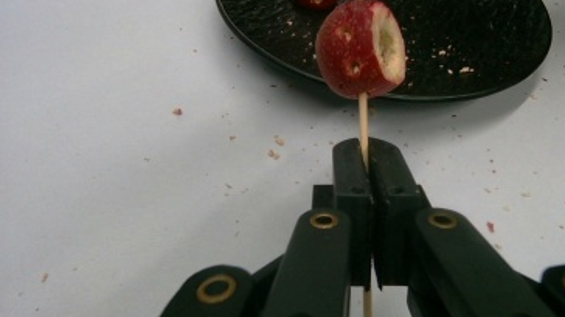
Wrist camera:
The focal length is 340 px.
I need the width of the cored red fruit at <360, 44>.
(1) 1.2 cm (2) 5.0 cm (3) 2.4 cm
(3) 2.4 cm
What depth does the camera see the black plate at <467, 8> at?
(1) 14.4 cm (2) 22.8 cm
(2) 22.8 cm
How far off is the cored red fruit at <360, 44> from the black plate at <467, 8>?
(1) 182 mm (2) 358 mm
(1) 182 mm
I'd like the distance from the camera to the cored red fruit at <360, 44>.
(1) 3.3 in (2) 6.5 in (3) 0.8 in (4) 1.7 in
(1) 3.3 in
